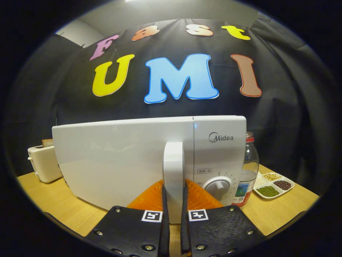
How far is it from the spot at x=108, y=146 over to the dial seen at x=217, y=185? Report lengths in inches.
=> 6.4
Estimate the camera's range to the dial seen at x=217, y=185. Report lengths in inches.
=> 5.1
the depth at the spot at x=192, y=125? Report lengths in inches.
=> 5.3
